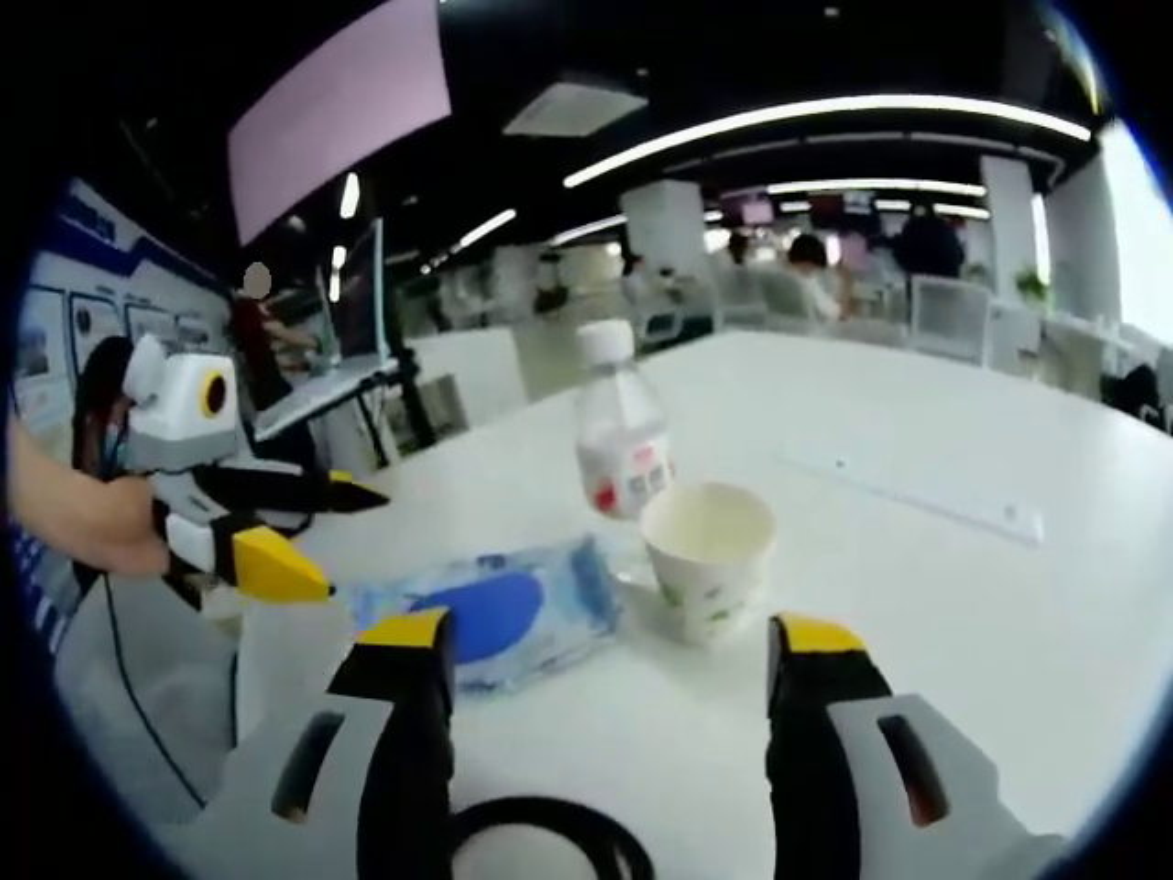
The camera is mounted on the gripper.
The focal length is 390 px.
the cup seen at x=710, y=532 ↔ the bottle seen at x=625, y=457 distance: 2.5 in
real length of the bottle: 4.5 in
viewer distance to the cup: 7.9 in
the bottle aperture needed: 2.0 in
